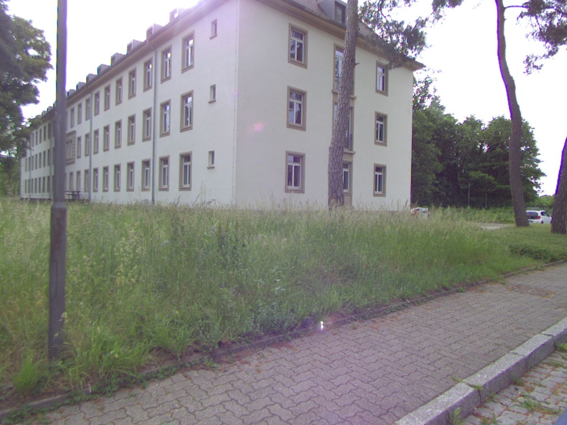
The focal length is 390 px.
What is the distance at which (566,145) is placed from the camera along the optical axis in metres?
15.2

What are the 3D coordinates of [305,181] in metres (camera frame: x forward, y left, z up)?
(23.13, -1.30, 1.77)

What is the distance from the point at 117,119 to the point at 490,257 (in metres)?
31.0

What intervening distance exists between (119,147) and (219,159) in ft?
49.2

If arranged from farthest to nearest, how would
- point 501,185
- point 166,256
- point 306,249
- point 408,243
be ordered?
point 501,185, point 408,243, point 306,249, point 166,256

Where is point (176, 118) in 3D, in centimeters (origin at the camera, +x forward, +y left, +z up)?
(2437, 667, 569)

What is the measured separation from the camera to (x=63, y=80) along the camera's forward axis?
2.86m

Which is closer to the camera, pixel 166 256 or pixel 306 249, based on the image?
pixel 166 256

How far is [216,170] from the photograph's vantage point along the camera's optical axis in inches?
829

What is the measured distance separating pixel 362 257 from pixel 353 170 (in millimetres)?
20198

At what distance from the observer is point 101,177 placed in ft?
116

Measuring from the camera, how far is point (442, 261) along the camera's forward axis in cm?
760

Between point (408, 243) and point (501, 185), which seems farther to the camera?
point (501, 185)

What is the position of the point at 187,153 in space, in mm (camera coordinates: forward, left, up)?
(23415, 5778, 3385)

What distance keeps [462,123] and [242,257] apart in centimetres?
7597

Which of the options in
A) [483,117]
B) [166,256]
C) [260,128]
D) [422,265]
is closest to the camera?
[166,256]

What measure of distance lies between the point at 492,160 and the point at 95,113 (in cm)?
6297

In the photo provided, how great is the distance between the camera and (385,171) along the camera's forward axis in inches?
1125

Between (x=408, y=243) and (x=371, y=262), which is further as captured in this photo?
(x=408, y=243)

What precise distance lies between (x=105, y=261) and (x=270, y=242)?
98.2 inches

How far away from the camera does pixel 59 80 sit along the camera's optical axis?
2869 millimetres

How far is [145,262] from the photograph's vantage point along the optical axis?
5.03 meters

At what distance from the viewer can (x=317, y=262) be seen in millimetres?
6495
